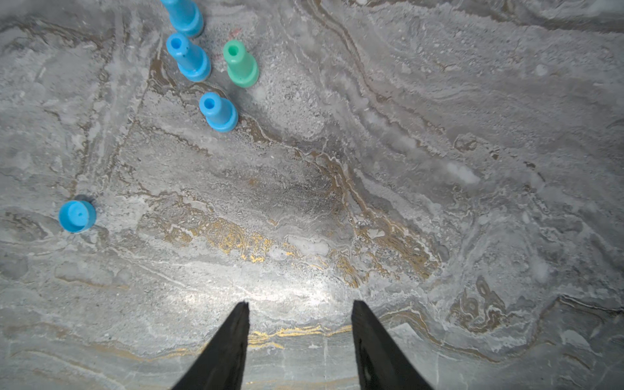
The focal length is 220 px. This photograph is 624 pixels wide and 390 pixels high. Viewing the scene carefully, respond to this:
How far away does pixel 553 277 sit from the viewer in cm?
20.5

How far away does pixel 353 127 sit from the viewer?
0.200m

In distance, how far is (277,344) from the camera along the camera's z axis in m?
0.203

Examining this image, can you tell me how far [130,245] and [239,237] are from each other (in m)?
0.099

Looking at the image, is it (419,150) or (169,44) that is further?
(419,150)

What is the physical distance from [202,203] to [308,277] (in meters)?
0.117

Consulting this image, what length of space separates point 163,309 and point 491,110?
0.347 m

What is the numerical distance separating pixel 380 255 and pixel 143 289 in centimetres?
21.9

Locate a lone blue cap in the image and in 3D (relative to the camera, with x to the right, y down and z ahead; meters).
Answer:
(77,216), at (-0.204, 0.022, 0.197)

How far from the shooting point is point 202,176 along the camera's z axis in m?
0.200

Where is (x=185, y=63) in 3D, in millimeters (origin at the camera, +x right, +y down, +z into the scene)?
(-93, -94, 173)

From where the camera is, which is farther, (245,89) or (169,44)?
(245,89)

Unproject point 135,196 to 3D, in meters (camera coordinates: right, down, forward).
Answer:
(-0.152, 0.005, 0.199)

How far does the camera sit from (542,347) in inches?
8.12

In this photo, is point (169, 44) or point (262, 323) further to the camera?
point (262, 323)

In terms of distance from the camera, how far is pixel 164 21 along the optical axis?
0.646ft

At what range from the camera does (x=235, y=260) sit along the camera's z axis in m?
0.201

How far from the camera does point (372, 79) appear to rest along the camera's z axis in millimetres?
200
